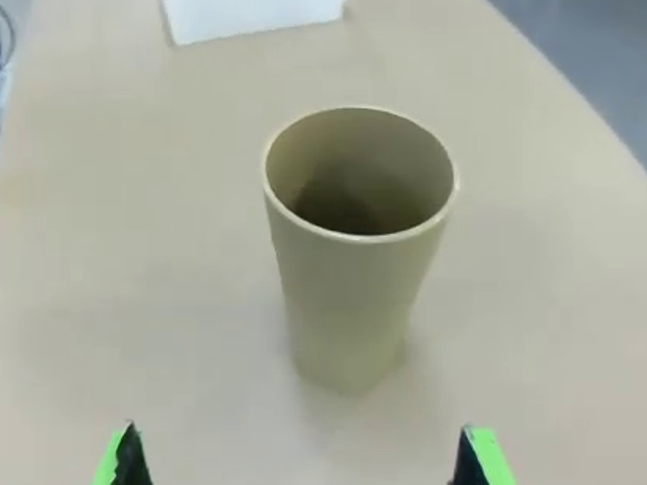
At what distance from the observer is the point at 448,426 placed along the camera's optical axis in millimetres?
330

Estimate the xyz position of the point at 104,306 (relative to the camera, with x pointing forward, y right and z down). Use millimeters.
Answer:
(377, -153, 44)

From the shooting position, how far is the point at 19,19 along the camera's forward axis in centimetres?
231.5

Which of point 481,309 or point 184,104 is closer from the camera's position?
point 481,309

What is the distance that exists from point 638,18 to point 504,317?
2921mm

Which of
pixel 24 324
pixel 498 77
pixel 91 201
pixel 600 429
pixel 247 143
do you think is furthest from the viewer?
pixel 498 77

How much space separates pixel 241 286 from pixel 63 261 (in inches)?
5.56

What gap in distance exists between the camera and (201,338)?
364 millimetres

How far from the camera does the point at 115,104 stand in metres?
0.524

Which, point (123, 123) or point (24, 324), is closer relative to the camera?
point (24, 324)

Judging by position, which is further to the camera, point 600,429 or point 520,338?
point 520,338

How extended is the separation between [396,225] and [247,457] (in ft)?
0.521

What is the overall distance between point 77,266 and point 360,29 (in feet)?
1.322

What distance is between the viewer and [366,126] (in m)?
0.275

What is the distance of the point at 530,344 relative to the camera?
0.367m

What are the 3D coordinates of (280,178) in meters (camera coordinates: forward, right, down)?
(0.266, -0.020, -0.030)

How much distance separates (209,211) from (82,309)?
12.4cm

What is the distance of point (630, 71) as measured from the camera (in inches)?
86.13

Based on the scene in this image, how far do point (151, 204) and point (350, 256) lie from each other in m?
0.263

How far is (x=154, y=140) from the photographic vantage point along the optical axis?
19.25 inches

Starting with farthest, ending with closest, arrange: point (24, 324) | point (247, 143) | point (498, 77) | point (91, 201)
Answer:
point (498, 77) > point (247, 143) > point (91, 201) > point (24, 324)

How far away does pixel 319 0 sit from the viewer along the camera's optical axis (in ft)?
1.927

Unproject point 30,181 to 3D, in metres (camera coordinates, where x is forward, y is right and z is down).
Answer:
(0.457, -0.257, -0.057)
